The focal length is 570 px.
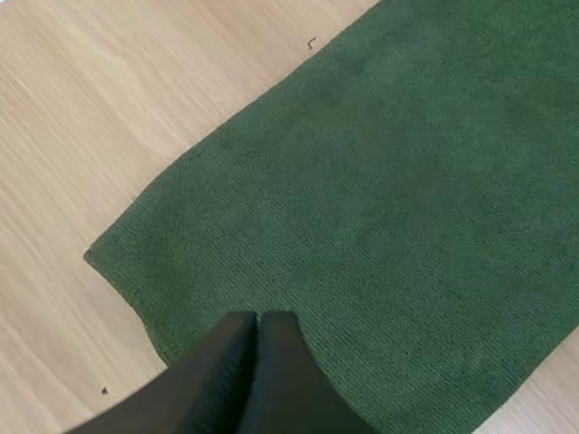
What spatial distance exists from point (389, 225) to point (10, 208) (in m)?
0.208

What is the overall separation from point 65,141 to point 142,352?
131mm

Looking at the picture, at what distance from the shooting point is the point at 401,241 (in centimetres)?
29.7

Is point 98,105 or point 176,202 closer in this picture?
point 176,202

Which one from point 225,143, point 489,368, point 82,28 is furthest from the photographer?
point 82,28

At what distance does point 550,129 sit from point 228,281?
0.196 metres

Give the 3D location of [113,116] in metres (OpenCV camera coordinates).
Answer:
(-0.103, -0.060, 0.337)

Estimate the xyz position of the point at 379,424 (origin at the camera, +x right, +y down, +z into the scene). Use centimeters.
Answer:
(4.3, 9.8, 27.2)

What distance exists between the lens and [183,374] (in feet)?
0.301

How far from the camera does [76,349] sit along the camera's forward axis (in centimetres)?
30.0

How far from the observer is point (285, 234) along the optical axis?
29.9cm

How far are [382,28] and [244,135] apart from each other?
10.7 centimetres

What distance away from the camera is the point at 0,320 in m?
0.305

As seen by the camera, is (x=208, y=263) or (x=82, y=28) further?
(x=82, y=28)

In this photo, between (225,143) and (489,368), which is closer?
(489,368)

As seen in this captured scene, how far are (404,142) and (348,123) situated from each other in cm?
3.3

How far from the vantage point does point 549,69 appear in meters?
0.321

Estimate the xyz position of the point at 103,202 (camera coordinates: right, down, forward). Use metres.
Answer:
(-0.103, -0.009, 0.322)

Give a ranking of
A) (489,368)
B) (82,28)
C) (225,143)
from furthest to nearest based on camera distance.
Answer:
(82,28)
(225,143)
(489,368)

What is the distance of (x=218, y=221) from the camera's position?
0.987ft

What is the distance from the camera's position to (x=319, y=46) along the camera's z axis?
347mm

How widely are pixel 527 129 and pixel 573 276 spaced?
3.35 inches

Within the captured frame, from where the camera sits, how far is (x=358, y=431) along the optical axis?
0.071 meters
